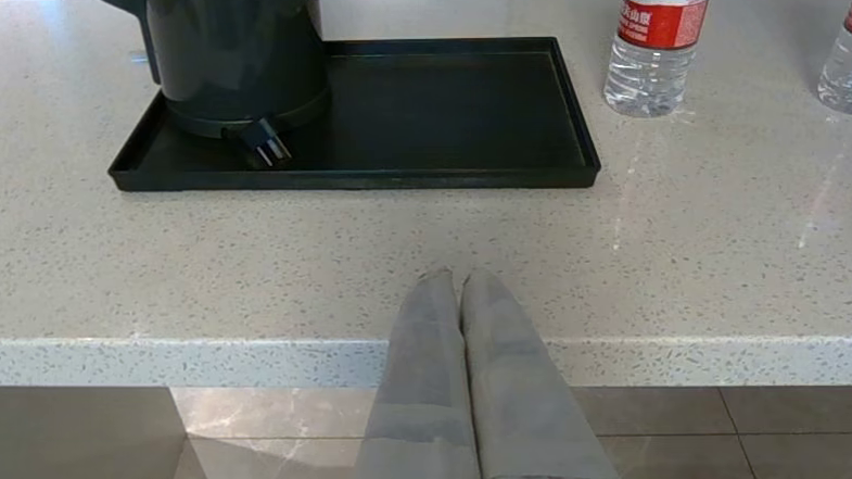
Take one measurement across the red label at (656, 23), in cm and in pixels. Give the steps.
True size: about 5.9 cm
Endpoints: (620, 23), (701, 25)
Size in the image = sqrt((701 - 620)^2 + (25 - 23)^2) = 81 px
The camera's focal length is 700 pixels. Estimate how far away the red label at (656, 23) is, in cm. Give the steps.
Distance = focal length * true size / size in the image = 700 * 5.9 / 81 = 51.0 cm
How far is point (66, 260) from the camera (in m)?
0.460
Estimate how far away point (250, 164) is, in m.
0.526
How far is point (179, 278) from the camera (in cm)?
44.3
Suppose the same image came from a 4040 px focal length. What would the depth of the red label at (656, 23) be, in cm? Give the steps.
Distance = focal length * true size / size in the image = 4040 * 5.9 / 81 = 294.3 cm
